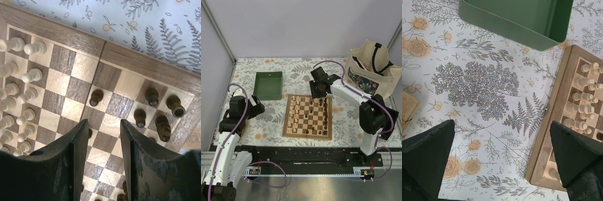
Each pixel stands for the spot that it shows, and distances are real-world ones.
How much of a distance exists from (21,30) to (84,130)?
6.14 inches

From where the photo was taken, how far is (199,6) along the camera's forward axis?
0.179 metres

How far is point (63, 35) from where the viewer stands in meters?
0.194

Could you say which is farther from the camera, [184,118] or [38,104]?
[38,104]

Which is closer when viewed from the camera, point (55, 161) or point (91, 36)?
point (55, 161)

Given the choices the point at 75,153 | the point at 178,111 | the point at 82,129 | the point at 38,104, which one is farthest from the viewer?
the point at 38,104

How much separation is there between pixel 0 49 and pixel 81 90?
101 millimetres

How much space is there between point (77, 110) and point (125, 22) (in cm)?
12.8

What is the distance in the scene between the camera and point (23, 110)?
0.800 feet

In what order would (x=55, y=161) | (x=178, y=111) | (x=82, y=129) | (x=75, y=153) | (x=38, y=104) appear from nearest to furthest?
(x=55, y=161) → (x=75, y=153) → (x=82, y=129) → (x=178, y=111) → (x=38, y=104)

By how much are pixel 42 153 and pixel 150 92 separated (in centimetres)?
14.8

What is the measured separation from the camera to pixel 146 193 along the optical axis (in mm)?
66

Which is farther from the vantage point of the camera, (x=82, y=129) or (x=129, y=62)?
(x=129, y=62)

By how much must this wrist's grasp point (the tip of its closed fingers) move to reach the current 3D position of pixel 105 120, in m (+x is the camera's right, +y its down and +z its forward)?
(0.005, 0.006, 0.075)

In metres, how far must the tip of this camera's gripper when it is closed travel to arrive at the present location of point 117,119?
0.074

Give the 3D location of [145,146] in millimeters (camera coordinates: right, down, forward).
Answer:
(23, 24, 82)

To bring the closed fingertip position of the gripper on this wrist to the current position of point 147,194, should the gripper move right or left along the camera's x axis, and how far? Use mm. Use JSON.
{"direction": "right", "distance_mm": 17}

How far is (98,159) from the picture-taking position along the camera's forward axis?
0.251m

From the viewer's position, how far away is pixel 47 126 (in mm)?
246

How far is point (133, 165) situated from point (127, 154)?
0.021 m

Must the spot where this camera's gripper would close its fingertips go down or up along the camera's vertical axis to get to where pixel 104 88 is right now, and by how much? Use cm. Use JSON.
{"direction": "up", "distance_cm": 3.6}

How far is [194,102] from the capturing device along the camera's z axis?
193 mm

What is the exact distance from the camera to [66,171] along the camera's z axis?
0.243 feet

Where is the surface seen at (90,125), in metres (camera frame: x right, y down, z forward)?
(-0.014, 0.035, 0.231)

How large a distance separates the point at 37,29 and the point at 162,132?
18.9 cm

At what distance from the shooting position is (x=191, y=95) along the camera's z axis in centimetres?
19.1

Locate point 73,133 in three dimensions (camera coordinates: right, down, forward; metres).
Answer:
(-0.017, 0.022, 0.106)
